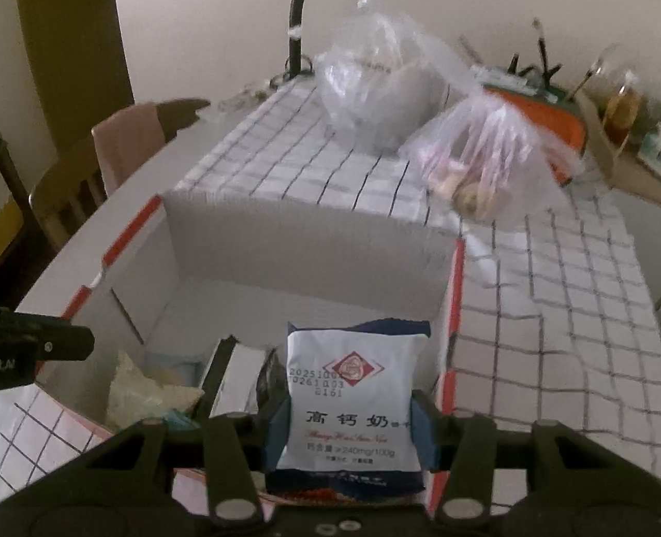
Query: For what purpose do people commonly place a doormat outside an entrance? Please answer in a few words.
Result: Wiping dirt off shoes
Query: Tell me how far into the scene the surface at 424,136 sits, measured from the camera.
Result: ~494 mm
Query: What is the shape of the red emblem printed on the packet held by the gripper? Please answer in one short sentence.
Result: The red emblem is diamond-shaped.
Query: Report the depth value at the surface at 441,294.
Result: ~332 mm
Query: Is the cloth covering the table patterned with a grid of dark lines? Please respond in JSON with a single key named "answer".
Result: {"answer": "yes"}
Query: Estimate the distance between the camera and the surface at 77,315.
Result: ~250 mm
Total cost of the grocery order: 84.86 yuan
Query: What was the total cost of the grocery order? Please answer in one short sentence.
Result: The total cost of the grocery order was 84.86 yuan.
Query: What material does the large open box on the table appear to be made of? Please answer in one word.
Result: Cardboard
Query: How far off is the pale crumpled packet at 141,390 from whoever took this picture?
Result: ~254 mm
